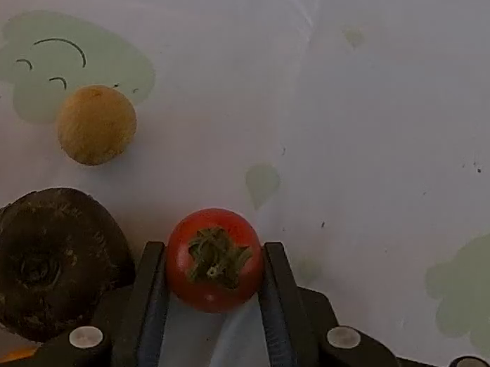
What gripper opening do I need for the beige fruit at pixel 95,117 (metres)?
0.024 m
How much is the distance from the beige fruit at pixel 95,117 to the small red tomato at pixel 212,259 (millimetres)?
53 mm
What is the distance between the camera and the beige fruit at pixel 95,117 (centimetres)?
12.1 cm
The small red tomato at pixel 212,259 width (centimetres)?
2.4 cm
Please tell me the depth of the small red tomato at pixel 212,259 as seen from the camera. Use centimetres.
10.1 cm
